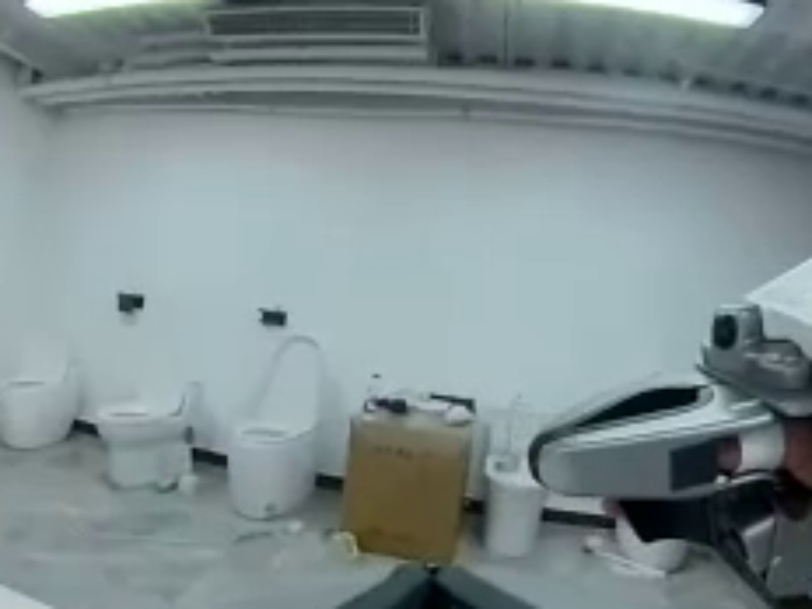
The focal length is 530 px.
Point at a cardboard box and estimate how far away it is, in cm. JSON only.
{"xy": [404, 467], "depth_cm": 246.4}
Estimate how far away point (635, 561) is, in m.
2.600
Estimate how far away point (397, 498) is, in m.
2.463
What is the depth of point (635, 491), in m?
0.200
